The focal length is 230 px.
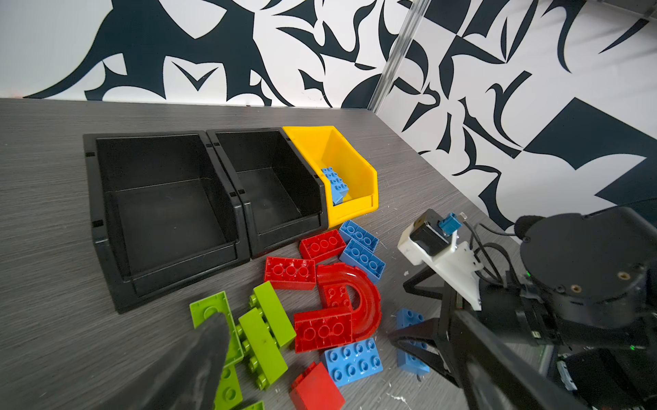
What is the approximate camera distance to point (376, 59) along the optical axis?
77.4 centimetres

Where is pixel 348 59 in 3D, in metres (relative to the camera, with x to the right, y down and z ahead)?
(0.037, -0.392, 0.708)

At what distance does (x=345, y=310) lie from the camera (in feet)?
0.895

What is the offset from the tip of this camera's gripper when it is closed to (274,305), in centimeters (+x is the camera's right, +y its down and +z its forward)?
(-6.7, 6.2, 15.8)

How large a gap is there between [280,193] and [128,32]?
15.06 inches

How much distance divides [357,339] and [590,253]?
0.737 feet

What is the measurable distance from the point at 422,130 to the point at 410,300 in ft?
1.934

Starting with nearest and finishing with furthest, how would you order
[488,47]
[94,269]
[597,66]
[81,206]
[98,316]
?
1. [98,316]
2. [94,269]
3. [81,206]
4. [597,66]
5. [488,47]

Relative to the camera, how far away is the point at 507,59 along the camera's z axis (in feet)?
1.913

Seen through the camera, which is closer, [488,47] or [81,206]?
[81,206]

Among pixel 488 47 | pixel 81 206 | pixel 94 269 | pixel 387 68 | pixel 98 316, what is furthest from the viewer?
pixel 387 68

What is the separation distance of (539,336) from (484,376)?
0.589ft

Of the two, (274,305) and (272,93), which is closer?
(274,305)

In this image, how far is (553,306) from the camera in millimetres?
184

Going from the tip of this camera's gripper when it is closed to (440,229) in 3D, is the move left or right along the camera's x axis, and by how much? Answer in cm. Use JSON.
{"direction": "right", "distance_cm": 10.3}

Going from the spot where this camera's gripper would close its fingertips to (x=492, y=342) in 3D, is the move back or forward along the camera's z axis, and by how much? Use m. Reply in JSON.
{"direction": "back", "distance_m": 0.020}

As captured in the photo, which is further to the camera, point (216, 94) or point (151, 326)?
point (216, 94)

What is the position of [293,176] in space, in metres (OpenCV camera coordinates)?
(-0.071, -0.030, 0.386)

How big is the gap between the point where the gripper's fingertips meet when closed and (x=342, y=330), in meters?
0.191

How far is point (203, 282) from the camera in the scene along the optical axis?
273mm

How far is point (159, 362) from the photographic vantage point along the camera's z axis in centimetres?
6.6

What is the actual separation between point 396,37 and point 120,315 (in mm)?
903

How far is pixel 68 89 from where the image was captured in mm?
412

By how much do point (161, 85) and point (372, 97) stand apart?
0.655 m

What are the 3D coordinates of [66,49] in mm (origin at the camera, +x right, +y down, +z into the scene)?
(-451, -228, 383)

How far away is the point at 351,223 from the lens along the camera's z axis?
0.395 metres

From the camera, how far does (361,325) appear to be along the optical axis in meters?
0.291
